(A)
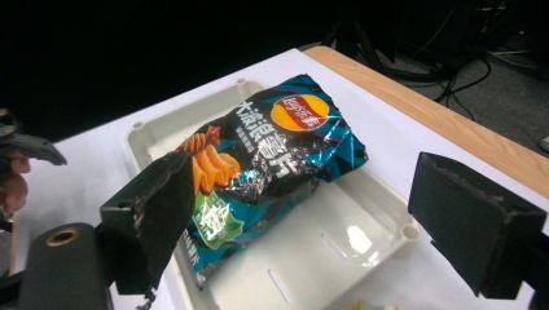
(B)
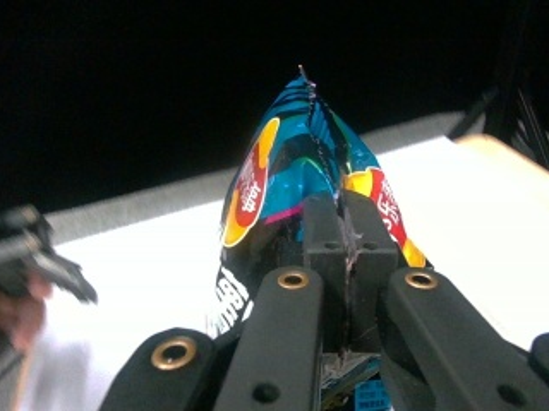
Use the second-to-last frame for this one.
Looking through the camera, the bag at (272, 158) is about 9.9 in away.
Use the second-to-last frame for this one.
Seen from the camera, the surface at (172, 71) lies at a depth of 44.7 in.
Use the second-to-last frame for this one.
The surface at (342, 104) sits 17.0 in from the camera.
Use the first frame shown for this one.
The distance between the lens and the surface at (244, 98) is 17.6 in.
